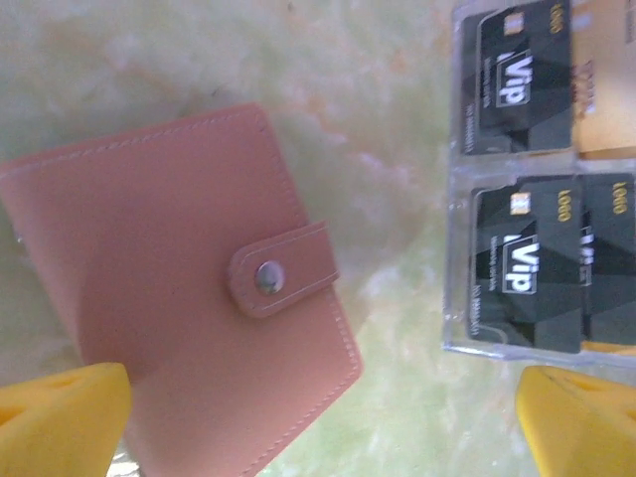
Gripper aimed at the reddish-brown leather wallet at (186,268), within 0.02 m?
no

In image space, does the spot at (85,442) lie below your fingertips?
yes

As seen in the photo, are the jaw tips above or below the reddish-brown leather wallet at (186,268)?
below

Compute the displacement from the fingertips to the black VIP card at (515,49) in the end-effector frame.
right 0.105 m; up 0.059 m; forward 0.171 m

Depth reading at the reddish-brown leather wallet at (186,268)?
0.107 m

